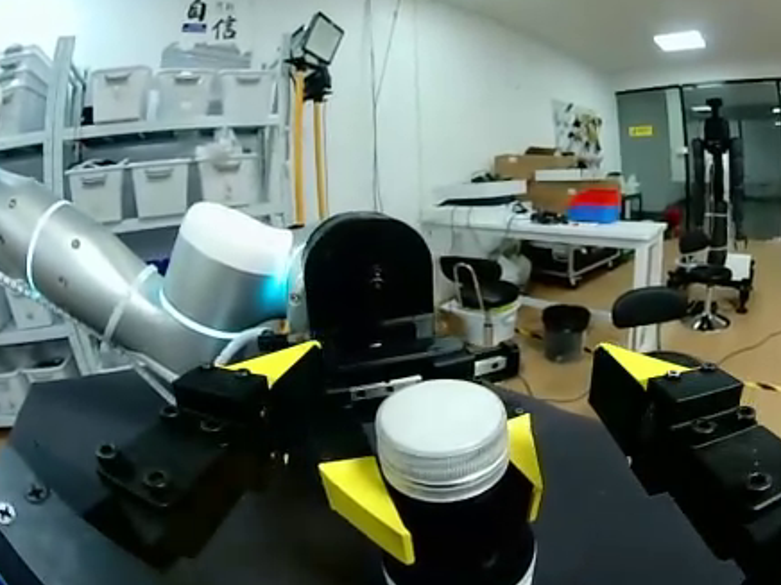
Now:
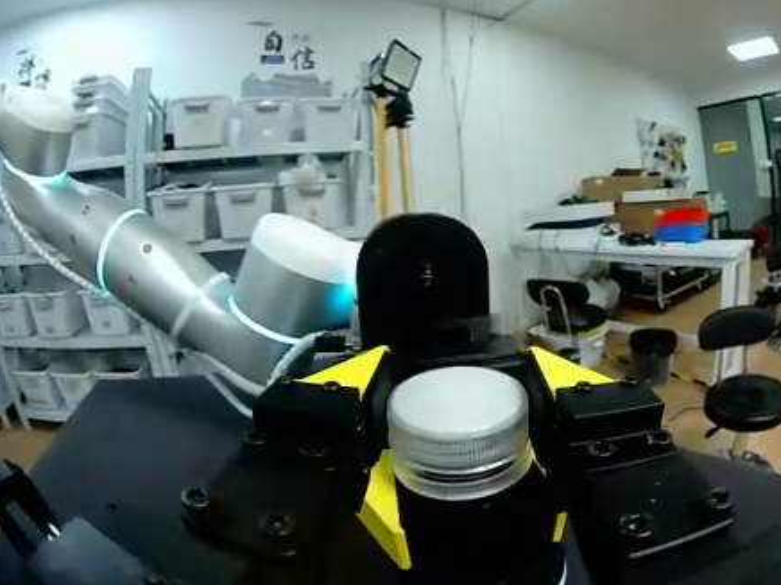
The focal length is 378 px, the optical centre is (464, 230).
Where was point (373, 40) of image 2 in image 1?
[296, 11]
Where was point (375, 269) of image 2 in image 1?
[323, 271]
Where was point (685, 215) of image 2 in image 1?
[598, 196]
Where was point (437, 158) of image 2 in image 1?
[352, 132]
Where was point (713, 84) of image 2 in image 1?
[635, 71]
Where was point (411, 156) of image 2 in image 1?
[326, 130]
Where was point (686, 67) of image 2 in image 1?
[609, 52]
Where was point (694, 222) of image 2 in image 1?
[607, 203]
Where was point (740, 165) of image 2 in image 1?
[655, 149]
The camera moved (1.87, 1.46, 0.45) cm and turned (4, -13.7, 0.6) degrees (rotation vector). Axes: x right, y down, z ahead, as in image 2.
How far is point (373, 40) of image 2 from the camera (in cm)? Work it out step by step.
In image 1: (296, 11)
Lens distortion: too large to triangulate
Depth ≈ 218.2 cm
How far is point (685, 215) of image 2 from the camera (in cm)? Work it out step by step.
In image 1: (598, 196)
Lens distortion: too large to triangulate
Depth ≈ 167.8 cm
